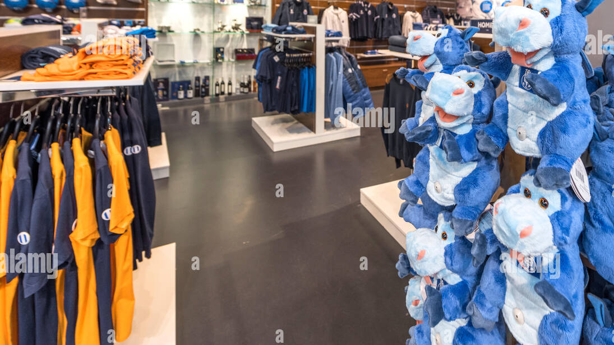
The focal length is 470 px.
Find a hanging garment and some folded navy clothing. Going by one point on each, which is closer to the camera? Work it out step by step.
Hanging garment: pixel (16, 264), depth ~ 159.0 cm
Folded navy clothing: pixel (43, 55), depth ~ 223.5 cm
Comparison: 159.0 < 223.5
Closer to the camera: hanging garment
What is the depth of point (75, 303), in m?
1.741
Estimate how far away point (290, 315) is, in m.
2.249
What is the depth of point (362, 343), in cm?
208.4
